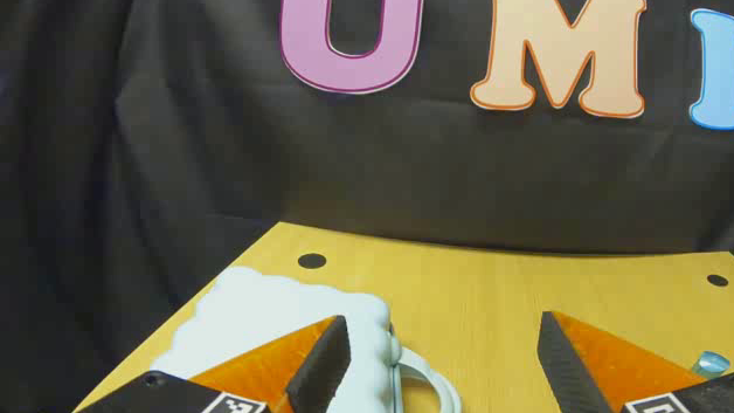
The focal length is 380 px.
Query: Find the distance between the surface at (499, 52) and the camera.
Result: 0.54 metres
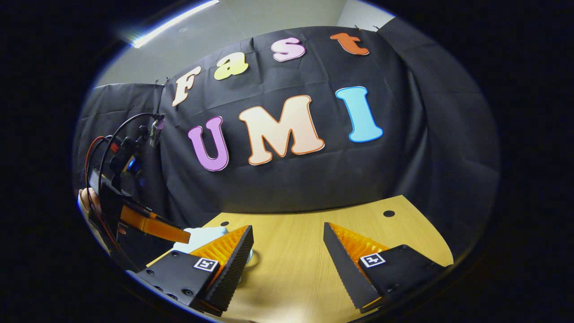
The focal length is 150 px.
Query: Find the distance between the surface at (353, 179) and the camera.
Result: 0.62 metres
